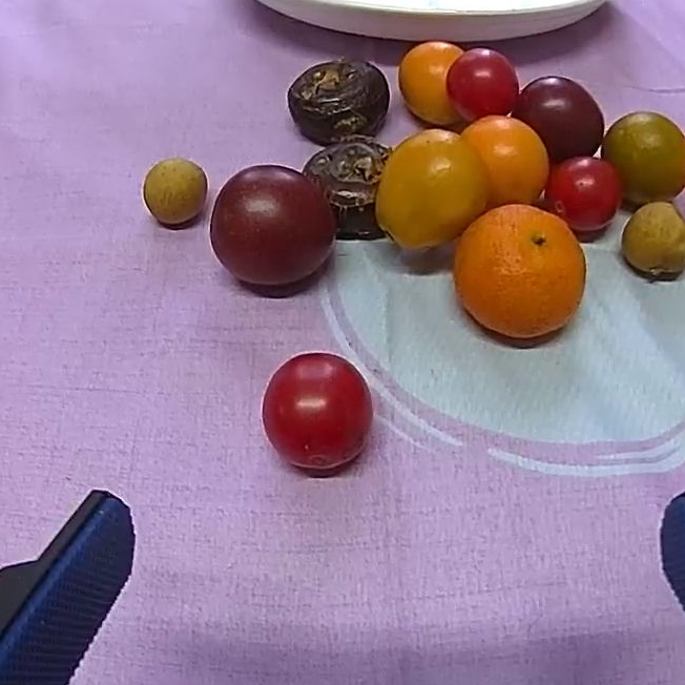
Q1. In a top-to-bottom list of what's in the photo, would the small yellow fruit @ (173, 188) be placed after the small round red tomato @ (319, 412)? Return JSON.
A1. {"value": "no"}

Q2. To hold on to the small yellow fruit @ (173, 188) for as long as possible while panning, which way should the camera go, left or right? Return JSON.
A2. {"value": "left"}

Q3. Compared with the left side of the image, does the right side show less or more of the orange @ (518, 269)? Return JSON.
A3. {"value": "more"}

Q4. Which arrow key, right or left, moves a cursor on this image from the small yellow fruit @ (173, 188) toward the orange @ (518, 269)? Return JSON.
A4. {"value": "right"}

